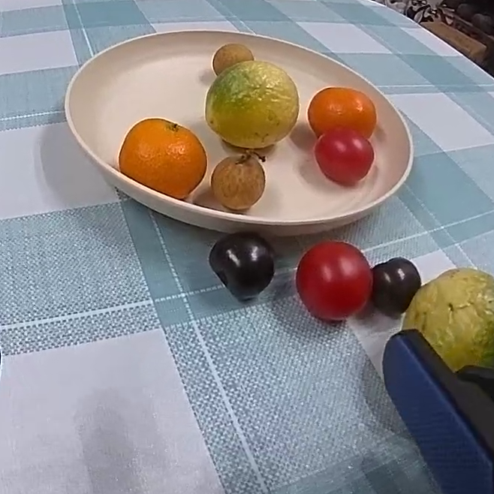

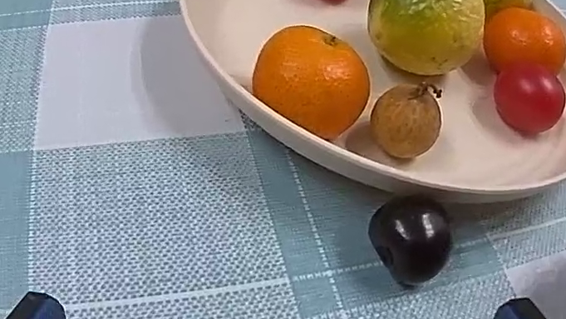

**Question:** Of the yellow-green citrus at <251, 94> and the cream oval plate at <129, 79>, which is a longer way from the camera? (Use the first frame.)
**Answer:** The cream oval plate is farther.

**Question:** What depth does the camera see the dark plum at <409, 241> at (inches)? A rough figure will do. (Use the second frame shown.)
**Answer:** Close to 7 in.

